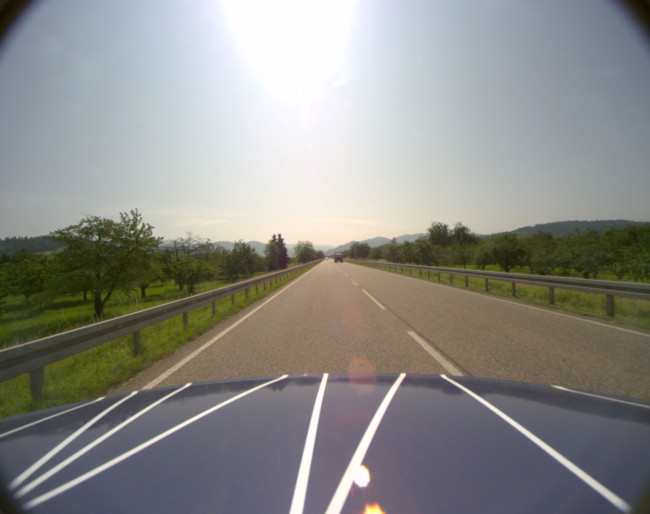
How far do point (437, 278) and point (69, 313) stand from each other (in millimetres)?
37979

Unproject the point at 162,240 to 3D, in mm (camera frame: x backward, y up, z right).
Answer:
(-23742, 1974, -17044)

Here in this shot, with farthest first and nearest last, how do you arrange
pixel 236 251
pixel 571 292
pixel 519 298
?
1. pixel 236 251
2. pixel 519 298
3. pixel 571 292

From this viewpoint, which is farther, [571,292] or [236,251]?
[236,251]

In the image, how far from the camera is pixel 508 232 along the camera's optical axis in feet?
102

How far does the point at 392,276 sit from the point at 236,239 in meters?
49.7

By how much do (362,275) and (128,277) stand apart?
21.0m

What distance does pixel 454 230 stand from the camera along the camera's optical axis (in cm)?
7095

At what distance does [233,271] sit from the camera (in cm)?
4924

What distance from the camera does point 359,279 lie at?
638 inches

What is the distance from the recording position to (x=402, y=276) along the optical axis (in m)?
17.3

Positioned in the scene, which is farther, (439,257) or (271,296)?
(439,257)

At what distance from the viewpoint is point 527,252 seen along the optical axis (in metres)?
28.5

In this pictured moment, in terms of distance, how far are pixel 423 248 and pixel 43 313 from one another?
4384 cm

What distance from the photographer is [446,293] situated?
379 inches

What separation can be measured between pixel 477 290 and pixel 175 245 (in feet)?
140

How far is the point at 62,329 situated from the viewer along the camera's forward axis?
58.5ft

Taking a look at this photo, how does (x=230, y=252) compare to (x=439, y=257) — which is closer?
(x=439, y=257)

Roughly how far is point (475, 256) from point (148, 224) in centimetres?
4073

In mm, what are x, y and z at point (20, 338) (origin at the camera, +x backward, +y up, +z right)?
(-16541, -5702, -22141)

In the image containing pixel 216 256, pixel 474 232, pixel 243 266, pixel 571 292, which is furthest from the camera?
pixel 474 232

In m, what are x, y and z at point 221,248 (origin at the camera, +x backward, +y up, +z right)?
(-60.22, 3.01, -27.72)

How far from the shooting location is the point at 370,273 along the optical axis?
21255mm
